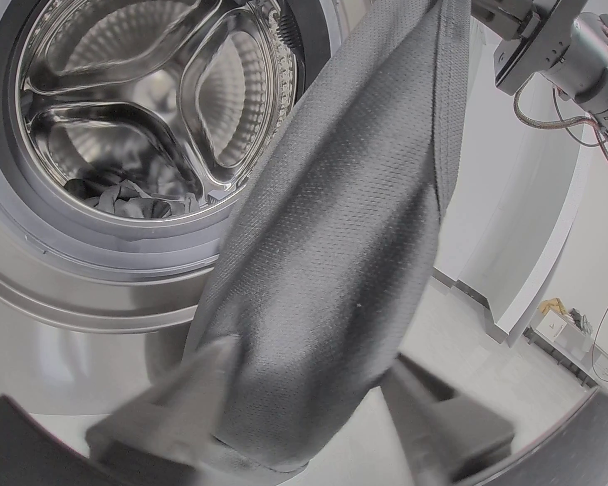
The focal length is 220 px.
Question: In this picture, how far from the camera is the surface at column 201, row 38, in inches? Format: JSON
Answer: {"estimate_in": 10.4}

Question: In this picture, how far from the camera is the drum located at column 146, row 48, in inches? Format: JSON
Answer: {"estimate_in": 8.7}

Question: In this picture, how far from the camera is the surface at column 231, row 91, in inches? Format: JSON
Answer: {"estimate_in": 14.7}

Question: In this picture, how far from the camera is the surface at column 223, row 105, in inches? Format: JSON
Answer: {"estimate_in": 14.8}

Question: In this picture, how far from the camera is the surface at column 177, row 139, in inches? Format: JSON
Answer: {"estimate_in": 13.8}

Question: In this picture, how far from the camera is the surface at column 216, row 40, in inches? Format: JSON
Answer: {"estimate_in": 11.2}

